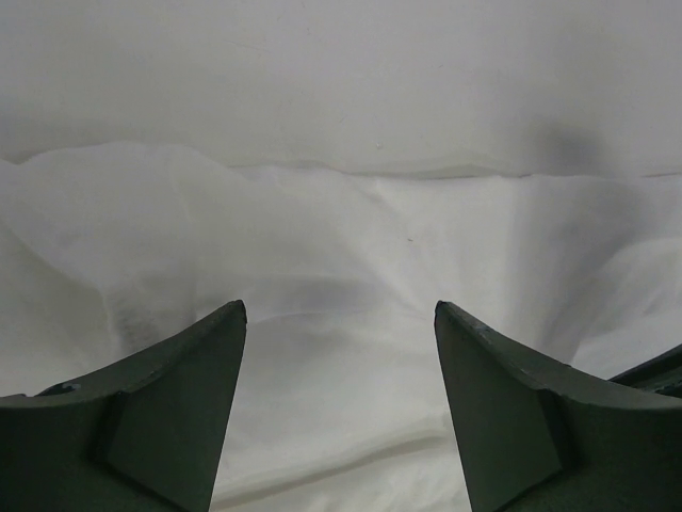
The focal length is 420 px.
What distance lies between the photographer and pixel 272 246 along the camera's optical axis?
0.17 metres

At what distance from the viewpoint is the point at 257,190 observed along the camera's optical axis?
0.532 feet

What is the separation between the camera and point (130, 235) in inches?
5.59

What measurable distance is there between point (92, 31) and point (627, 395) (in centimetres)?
18.9

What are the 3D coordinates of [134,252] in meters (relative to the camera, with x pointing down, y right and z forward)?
(-0.004, -0.071, 0.142)

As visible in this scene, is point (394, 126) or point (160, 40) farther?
point (394, 126)

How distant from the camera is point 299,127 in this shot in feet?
0.59

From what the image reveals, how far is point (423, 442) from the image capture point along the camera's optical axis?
205 mm

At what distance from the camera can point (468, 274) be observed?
212mm

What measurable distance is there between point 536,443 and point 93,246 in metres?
0.14

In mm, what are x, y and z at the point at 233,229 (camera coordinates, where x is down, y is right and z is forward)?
(-12, -41, 157)

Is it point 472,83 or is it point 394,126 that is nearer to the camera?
point 394,126

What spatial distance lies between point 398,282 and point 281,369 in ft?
0.21

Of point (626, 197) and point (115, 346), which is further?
point (626, 197)

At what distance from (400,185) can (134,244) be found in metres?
0.12

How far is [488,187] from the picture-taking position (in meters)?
0.22

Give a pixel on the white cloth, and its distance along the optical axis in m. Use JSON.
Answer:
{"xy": [341, 224], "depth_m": 0.179}

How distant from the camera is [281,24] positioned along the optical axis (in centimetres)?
17.7
